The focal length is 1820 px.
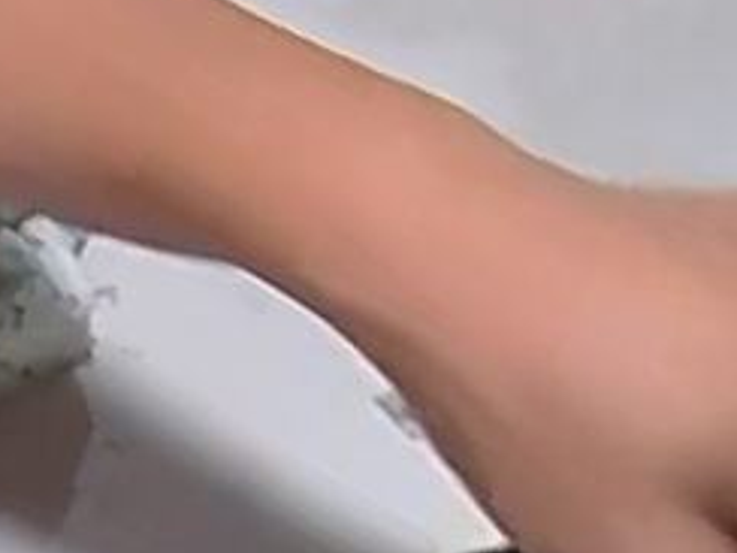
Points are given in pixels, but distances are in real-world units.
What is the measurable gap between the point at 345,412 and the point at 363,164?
211 mm

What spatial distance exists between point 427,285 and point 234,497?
21.4 centimetres

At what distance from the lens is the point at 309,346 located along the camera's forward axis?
53.6cm

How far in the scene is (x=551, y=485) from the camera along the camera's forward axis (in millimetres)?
307

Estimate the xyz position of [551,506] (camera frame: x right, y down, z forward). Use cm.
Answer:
(3.0, 3.8, 30.9)

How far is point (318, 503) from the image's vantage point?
1.694 feet

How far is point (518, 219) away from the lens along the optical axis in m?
0.321

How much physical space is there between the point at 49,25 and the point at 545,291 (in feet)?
0.360

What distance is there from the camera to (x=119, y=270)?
54.2 centimetres

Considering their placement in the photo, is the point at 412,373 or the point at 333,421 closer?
the point at 412,373

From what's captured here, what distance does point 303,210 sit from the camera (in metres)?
0.324

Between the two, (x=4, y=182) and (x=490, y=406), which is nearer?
(x=490, y=406)

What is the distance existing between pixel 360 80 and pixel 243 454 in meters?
0.202

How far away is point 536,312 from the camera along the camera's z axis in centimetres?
30.7

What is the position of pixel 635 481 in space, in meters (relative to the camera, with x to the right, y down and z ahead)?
(0.042, 0.033, 0.300)

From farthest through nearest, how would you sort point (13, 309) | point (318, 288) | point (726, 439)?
point (13, 309), point (318, 288), point (726, 439)

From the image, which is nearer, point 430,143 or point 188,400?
point 430,143

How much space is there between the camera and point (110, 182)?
13.47 inches

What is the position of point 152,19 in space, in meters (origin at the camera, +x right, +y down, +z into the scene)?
(-0.042, -0.050, 0.351)

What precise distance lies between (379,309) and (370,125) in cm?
3.8

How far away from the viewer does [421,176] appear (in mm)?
326

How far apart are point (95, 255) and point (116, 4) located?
195 millimetres

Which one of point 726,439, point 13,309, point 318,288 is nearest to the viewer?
point 726,439
